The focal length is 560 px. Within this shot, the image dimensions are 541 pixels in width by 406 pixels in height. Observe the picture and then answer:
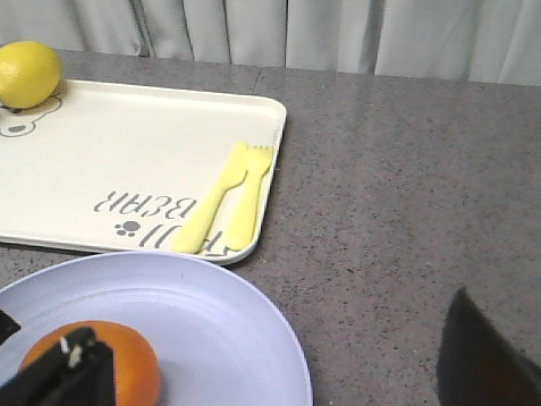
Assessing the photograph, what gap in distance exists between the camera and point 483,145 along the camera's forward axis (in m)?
0.57

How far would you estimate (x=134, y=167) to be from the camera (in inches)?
20.51

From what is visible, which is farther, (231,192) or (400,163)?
(400,163)

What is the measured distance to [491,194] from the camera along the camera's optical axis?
0.51 meters

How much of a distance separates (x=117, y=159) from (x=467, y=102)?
0.40 metres

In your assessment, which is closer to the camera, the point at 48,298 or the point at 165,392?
the point at 165,392

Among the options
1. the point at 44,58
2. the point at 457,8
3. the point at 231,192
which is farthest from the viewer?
the point at 457,8

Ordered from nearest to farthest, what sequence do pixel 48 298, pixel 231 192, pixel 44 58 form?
1. pixel 48 298
2. pixel 231 192
3. pixel 44 58

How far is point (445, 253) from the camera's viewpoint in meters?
0.44

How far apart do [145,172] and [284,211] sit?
136mm

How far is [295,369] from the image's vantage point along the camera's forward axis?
322 millimetres

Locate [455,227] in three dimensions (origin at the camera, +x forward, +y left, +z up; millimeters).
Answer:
(469, -154, -20)

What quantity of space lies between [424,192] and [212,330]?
0.24 meters

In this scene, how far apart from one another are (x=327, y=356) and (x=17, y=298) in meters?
0.20

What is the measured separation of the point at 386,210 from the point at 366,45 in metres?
0.28

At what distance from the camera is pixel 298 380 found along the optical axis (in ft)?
1.03

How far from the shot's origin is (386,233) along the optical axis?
461 millimetres

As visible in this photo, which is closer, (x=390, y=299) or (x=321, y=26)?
(x=390, y=299)

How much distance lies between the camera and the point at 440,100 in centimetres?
65.0

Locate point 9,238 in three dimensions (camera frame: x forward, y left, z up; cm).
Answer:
(42.7, 20.0, -2.7)

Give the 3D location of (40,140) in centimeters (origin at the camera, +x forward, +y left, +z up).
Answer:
(55.1, 22.7, 6.2)

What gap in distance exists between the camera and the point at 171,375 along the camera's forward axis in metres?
0.34

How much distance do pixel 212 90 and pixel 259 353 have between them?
1.269 feet
